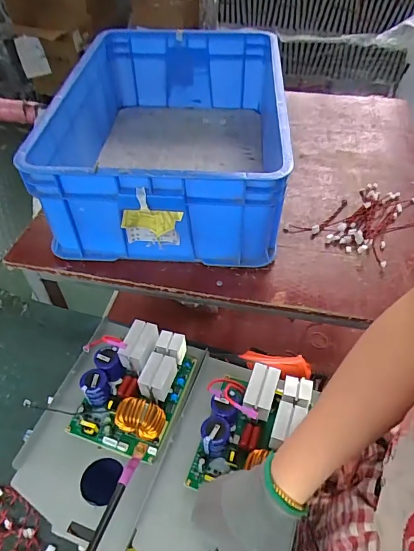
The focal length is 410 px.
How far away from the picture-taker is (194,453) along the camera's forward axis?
19.96 inches

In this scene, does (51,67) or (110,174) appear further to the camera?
(51,67)

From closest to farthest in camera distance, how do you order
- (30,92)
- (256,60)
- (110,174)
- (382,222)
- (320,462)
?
(320,462), (110,174), (382,222), (256,60), (30,92)

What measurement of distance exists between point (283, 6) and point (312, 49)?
0.910 ft

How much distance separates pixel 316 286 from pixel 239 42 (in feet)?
2.040

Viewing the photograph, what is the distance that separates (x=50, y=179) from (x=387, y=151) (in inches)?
30.70

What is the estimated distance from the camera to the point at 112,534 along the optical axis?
460mm

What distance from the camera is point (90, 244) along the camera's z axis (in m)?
0.725

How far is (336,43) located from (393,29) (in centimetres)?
25.9

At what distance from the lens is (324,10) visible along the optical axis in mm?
2081

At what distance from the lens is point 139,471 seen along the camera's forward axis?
1.647ft

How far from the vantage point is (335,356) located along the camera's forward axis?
1163 mm

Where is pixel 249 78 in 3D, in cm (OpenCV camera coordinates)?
(10.8, -49.9, 104.3)

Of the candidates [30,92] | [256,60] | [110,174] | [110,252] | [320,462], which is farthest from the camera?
[30,92]

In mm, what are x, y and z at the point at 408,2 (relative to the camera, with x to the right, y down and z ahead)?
(943, -1279, 1929)

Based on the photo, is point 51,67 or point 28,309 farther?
point 51,67

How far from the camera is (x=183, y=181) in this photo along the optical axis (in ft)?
1.987

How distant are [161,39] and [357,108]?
0.556 m

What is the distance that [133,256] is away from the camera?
754mm

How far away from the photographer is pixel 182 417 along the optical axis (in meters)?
0.534

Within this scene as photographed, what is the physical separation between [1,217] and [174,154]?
139.5 cm

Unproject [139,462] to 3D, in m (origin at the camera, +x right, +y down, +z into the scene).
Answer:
(-0.082, 0.228, 0.501)

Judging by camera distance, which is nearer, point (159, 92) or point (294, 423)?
point (294, 423)
